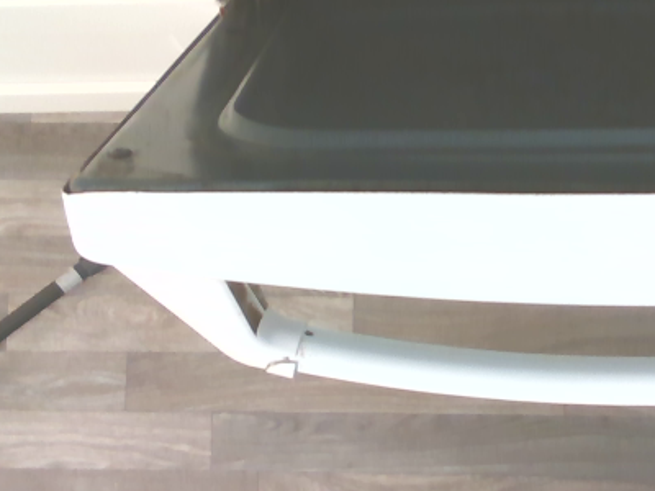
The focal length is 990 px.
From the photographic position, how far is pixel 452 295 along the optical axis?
1.318 feet

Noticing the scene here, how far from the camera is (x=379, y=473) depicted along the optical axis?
1092mm

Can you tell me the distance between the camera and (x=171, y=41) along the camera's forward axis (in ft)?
2.798

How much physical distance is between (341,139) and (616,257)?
135 mm

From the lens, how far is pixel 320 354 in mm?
434

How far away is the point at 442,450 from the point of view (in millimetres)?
1089

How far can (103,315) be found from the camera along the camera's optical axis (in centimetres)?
113.0

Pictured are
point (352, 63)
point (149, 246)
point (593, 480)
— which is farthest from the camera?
point (593, 480)

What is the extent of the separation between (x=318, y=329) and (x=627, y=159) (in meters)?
0.152

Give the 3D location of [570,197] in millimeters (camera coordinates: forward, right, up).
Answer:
(377, 93, 19)

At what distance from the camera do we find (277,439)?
1.103 metres

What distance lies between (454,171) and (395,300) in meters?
0.701

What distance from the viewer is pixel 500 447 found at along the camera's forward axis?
3.558ft

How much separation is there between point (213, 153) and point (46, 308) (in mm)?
754

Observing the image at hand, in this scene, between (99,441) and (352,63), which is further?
(99,441)

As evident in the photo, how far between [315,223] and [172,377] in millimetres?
762

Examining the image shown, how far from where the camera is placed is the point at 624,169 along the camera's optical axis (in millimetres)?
398

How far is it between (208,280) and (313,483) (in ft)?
2.400

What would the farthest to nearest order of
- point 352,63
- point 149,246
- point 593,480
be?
point 593,480
point 352,63
point 149,246

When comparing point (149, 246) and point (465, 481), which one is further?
point (465, 481)

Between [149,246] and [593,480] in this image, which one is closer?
[149,246]

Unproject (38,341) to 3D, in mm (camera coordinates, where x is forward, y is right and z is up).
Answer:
(1133, -324, -108)

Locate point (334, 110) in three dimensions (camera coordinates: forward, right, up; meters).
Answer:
(0.492, 0.004, 0.067)
